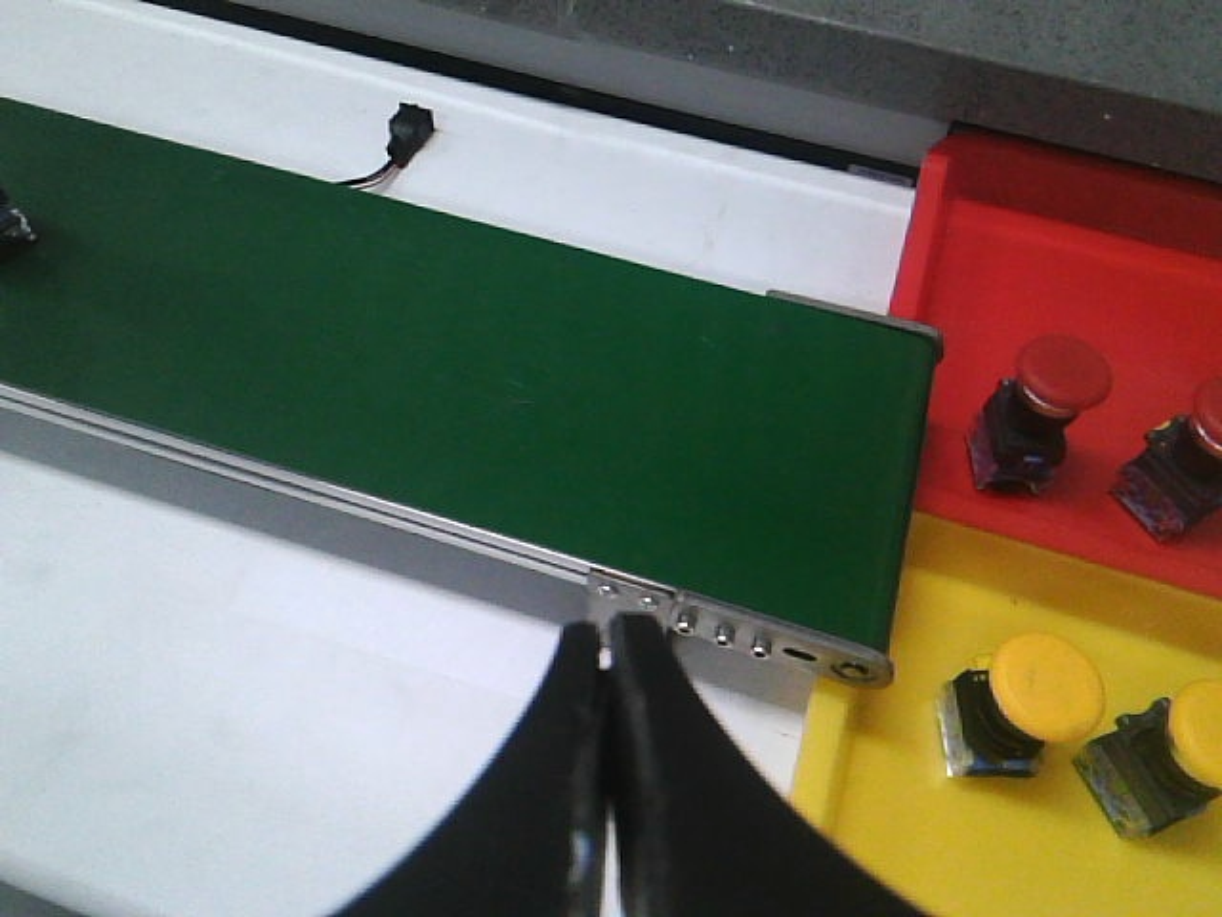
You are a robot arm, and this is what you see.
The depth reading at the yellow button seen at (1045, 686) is 315 mm.
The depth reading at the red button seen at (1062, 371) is 382 mm.
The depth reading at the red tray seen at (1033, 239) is 527 mm.
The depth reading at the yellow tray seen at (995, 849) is 354 mm.
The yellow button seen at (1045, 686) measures 37 mm across.
